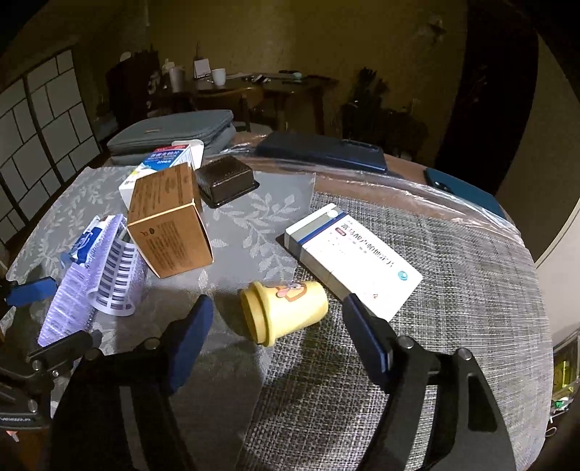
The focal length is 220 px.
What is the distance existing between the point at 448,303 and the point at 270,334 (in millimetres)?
138

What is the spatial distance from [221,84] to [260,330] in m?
1.44

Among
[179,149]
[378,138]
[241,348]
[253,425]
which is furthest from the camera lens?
[378,138]

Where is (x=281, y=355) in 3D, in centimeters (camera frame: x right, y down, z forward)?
(0.1, 6.4, 11.7)

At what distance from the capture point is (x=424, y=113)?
1.08m

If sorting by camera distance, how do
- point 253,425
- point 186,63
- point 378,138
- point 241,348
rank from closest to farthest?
point 253,425, point 241,348, point 378,138, point 186,63

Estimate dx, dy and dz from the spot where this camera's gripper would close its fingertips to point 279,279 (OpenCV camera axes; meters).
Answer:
(-0.001, -0.013, 0.021)

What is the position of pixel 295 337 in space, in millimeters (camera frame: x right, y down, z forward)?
(10, 55, 124)

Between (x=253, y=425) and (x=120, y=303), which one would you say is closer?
(x=253, y=425)

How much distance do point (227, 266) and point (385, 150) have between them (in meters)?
1.53

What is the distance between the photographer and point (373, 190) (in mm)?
214

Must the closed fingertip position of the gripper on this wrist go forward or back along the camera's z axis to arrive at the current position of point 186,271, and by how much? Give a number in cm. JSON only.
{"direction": "forward", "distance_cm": 2.5}

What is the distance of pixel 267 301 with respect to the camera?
10.4 cm

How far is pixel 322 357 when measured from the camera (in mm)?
115

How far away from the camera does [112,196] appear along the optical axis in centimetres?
22.5

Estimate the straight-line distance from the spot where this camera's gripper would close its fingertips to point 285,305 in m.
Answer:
0.02

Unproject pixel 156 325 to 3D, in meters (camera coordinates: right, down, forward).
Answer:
(-0.082, 0.054, 0.126)

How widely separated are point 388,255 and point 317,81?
143.7 centimetres

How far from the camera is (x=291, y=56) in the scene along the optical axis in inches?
49.61

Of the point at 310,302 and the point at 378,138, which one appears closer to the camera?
the point at 310,302

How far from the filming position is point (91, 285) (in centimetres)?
10.0

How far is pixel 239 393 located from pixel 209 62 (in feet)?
7.69

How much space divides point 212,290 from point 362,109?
1450mm

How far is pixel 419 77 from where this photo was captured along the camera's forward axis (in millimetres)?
925

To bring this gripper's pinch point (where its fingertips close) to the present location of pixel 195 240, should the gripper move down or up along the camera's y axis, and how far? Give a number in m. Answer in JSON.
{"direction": "up", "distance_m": 0.039}

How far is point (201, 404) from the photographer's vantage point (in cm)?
9.6

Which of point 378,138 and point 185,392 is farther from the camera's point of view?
point 378,138
